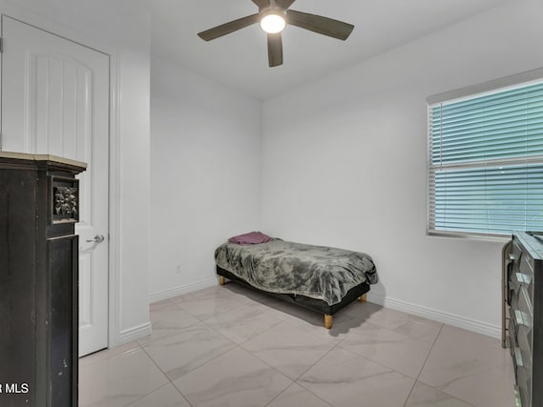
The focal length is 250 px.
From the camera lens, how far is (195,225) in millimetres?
3336

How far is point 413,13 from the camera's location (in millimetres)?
2287

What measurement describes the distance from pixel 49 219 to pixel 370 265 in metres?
2.85

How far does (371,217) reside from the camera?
2991 mm

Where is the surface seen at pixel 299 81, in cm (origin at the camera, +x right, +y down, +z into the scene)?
(39, -174, 356)

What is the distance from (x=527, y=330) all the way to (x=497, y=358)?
44.1 inches

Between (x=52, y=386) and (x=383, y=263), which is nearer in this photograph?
(x=52, y=386)

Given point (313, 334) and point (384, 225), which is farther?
point (384, 225)

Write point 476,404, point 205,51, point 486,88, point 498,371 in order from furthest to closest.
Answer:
1. point 205,51
2. point 486,88
3. point 498,371
4. point 476,404

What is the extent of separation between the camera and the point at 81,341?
1867 millimetres

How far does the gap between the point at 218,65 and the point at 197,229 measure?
2.13 meters

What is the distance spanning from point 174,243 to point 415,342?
2.72 m

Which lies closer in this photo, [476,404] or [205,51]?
[476,404]

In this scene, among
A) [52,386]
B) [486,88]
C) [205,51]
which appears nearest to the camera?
[52,386]

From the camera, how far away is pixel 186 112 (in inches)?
126

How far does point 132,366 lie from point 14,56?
2.26 metres

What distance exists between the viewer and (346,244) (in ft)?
10.5

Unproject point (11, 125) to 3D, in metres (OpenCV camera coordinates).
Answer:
(-1.70, -0.51, 1.60)

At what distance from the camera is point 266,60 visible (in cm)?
302

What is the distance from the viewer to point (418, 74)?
104 inches

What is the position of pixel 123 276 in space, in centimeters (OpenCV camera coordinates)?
(-126, 63, 211)

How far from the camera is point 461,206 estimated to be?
2.47m

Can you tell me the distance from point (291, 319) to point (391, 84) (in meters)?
2.79
